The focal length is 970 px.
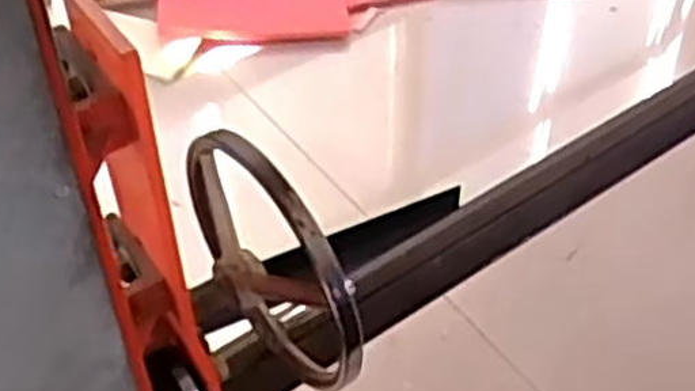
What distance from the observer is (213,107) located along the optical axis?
2225 mm

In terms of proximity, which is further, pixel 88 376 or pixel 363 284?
pixel 363 284

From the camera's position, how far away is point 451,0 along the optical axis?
2267mm

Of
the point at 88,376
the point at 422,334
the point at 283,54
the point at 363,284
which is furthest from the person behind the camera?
the point at 283,54

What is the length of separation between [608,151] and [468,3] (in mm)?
1139

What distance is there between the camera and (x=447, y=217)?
1129 millimetres

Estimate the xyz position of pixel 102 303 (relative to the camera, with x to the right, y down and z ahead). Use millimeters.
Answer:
(-135, 60, 559)

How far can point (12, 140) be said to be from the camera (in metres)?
0.451

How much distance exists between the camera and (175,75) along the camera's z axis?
2078mm

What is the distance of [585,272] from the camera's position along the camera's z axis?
179.6 cm

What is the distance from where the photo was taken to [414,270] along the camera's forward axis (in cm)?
110.6

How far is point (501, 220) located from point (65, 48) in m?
0.675

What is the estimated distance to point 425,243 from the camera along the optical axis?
1.106 metres

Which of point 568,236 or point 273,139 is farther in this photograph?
point 273,139

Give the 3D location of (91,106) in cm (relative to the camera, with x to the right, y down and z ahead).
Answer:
(-14.3, -5.0, 56.2)

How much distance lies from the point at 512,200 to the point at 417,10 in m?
1.216

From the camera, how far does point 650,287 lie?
179.3cm

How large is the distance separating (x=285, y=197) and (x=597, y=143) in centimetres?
62.4

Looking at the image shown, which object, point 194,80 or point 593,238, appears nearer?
point 593,238

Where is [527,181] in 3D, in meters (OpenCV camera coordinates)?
(0.218, -0.017, 1.168)

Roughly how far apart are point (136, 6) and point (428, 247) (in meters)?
1.358

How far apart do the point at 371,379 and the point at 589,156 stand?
23.74 inches

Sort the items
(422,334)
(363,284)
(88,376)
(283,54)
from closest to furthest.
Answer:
(88,376) → (363,284) → (422,334) → (283,54)
